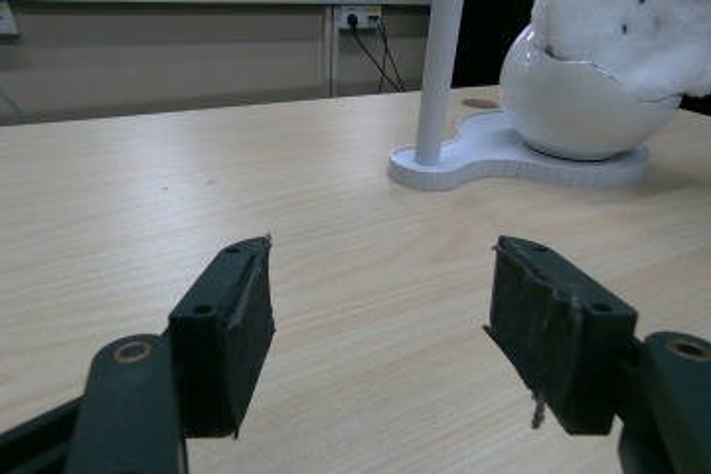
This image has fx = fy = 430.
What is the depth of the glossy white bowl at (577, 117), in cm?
32.5
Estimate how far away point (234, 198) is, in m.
0.30
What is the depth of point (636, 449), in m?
0.06
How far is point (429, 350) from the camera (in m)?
0.18
